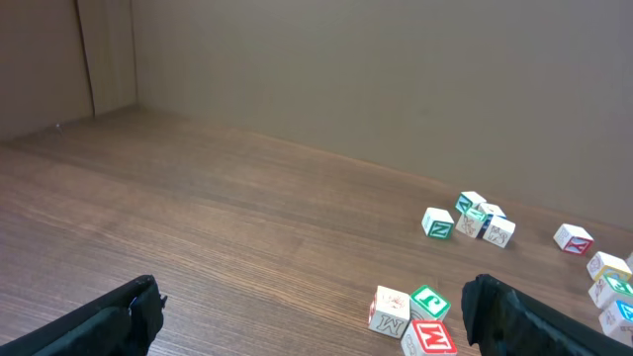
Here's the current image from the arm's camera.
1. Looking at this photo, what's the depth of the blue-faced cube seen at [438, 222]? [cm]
43.0 cm
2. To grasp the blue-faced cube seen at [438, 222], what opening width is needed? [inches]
1.6 in
